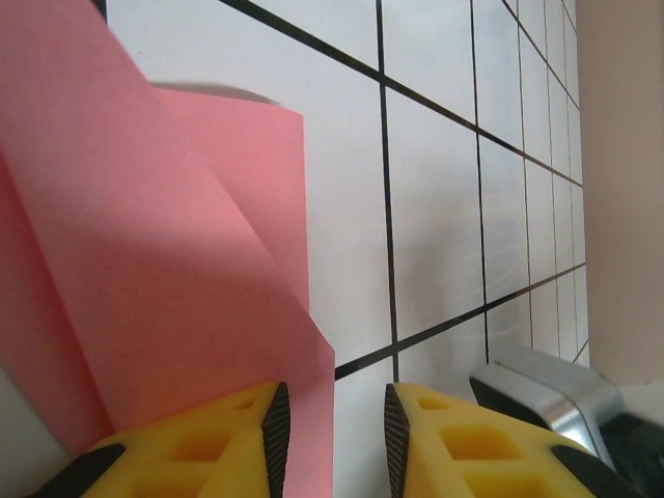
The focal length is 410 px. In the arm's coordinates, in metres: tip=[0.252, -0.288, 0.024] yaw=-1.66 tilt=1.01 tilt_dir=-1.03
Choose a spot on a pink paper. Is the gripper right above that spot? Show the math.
Pink paper: pixel (185, 315)
Spot straight below the gripper: (280, 388)
Gap right in the image ≈ -0.028 m
Gap up in the image ≈ 0.020 m
Image right, in the arm's axes = (cos(yaw), sin(yaw)) = (cos(-1.66), sin(-1.66)) = (-0.089, -0.996)
Image up, in the arm's axes = (-sin(yaw), cos(yaw)) = (0.996, -0.089)
Move = gap right × image right + gap up × image up = -0.028 × (-0.089, -0.996) + 0.020 × (0.996, -0.089) = (0.022, 0.026) m
Goal = tip + move = (0.252, -0.288) + (0.022, 0.026) = (0.274, -0.262) m
Length of the move = √(0.022² + 0.026²) = 0.034 m
Lined up (within 0.02 m)? 0.034 ≥ 0.02, so no
